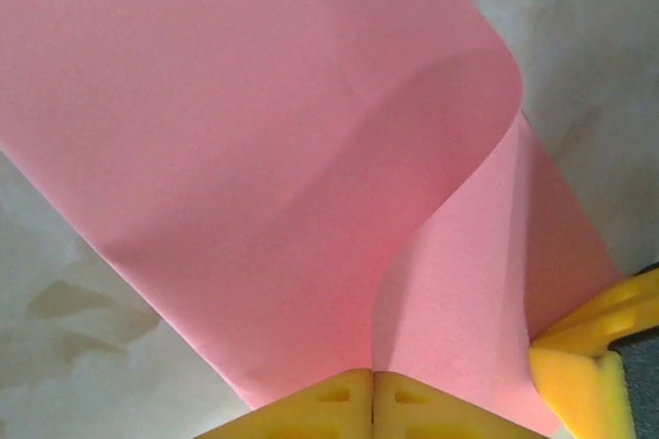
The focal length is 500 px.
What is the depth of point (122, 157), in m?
0.10
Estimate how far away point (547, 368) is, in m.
0.12
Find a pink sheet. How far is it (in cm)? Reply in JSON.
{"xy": [246, 96], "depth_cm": 10.8}
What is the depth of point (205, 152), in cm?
10.7
